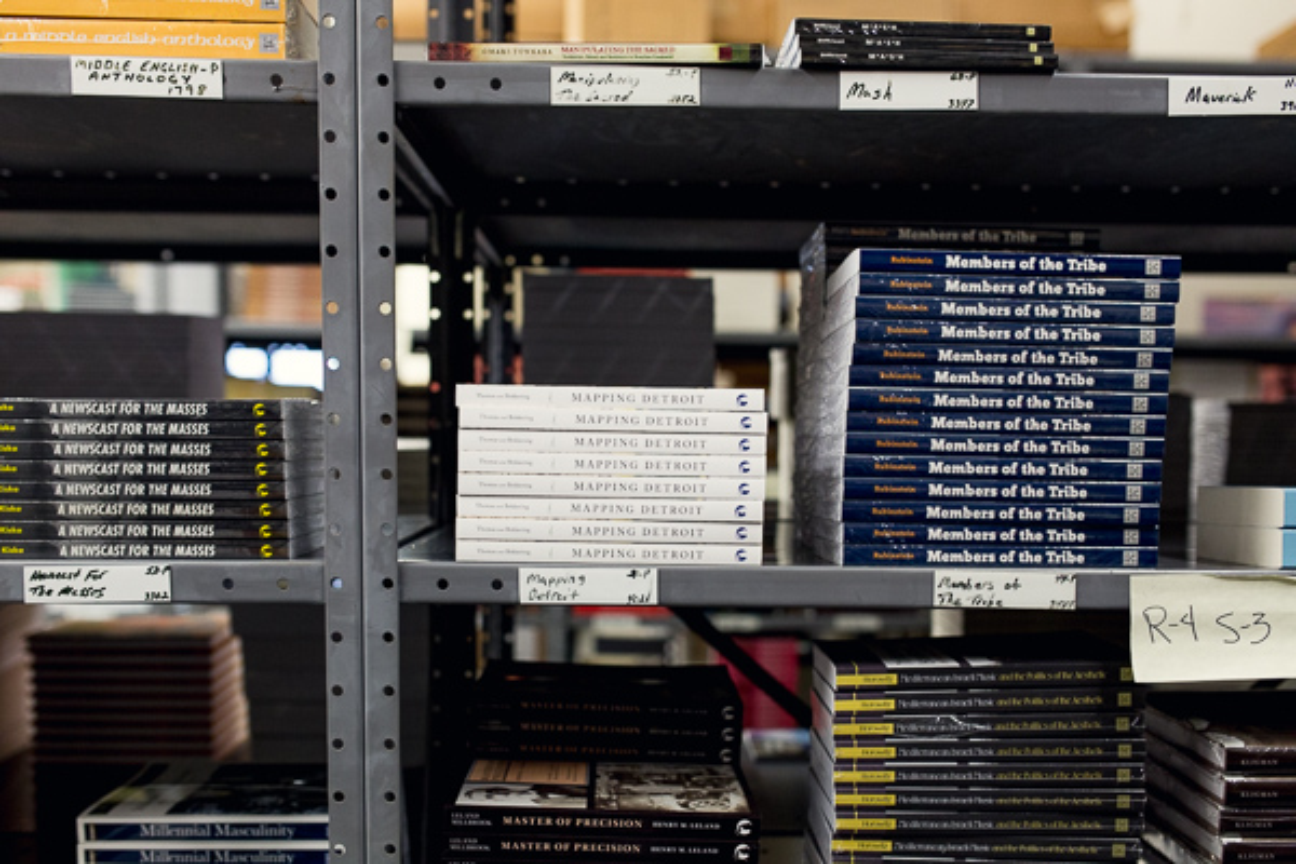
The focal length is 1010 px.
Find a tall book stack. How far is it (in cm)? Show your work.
Location: (983, 409)
Opposite edges: (798, 435), (1165, 383)
Size in pixels = sqrt((1165 - 798)^2 + (435 - 383)^2) = 371 px
Real size ≈ 27.0 cm
Distance = focal length * real size / size in pixels = 1010 * 27.0 / 371 = 73.5 cm
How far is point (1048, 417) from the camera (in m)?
0.74
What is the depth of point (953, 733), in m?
0.75
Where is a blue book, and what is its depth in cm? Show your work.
Location: (1016, 309)
Opposite edges: (856, 307), (1173, 314)
Size in pixels = sqrt((1173 - 856)^2 + (314 - 307)^2) = 317 px
Real size ≈ 23.1 cm
Distance = focal length * real size / size in pixels = 1010 * 23.1 / 317 = 73.6 cm
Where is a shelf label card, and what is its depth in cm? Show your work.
Location: (147, 76)
Opposite edges: (72, 74), (223, 81)
Size in pixels = sqrt((223 - 72)^2 + (81 - 74)^2) = 151 px
Real size ≈ 10.3 cm
Distance = focal length * real size / size in pixels = 1010 * 10.3 / 151 = 68.9 cm
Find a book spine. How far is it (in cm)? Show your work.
Location: (1018, 288)
Opposite edges: (858, 284), (1178, 292)
Size in pixels = sqrt((1178 - 858)^2 + (292 - 284)^2) = 320 px
Real size ≈ 23.2 cm
Distance = focal length * real size / size in pixels = 1010 * 23.2 / 320 = 73.2 cm
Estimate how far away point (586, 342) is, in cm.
92.1
